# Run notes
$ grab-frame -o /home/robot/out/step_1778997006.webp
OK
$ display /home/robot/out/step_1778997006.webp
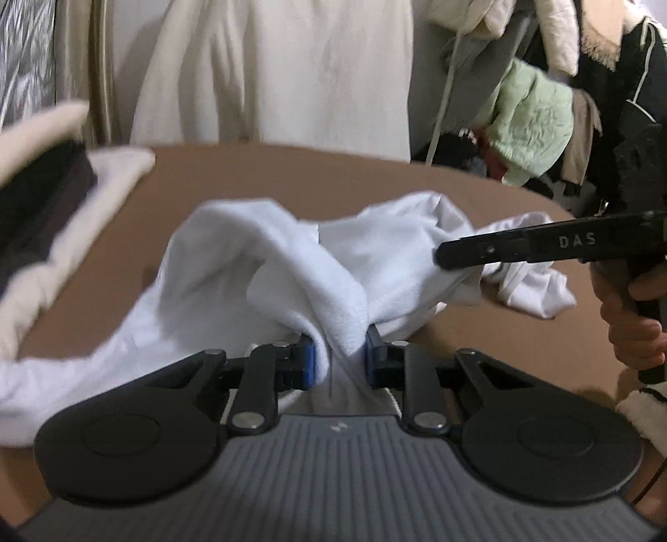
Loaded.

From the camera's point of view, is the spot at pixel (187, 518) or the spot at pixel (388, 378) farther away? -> the spot at pixel (388, 378)
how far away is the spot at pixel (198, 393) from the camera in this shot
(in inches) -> 2.8 inches
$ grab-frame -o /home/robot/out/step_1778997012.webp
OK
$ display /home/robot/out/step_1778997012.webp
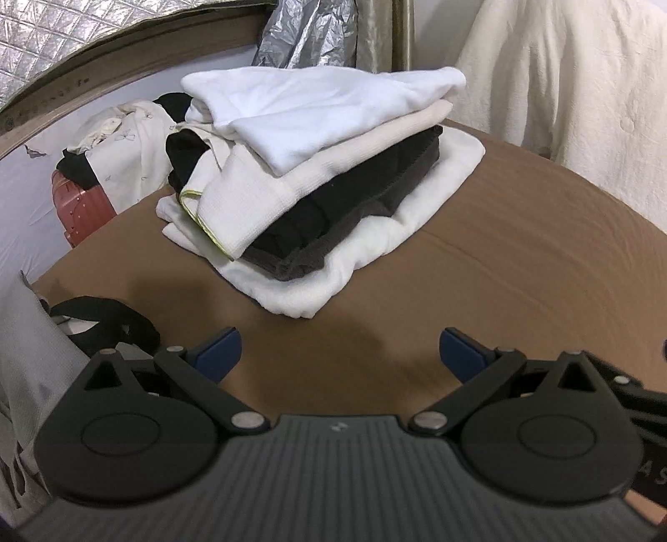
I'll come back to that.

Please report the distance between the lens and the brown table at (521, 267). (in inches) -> 13.1 inches
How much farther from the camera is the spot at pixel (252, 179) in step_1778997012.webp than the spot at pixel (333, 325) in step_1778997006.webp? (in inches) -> 5.0 inches
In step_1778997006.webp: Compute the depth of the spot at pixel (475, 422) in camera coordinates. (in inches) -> 2.3 inches
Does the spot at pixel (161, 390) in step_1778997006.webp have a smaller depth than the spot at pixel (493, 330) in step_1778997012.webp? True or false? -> true
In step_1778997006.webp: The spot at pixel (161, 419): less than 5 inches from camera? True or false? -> true
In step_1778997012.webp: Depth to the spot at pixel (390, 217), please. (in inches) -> 14.3 inches
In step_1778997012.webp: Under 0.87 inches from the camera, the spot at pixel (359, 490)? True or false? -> false
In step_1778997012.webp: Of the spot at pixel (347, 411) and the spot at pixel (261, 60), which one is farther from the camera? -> the spot at pixel (261, 60)
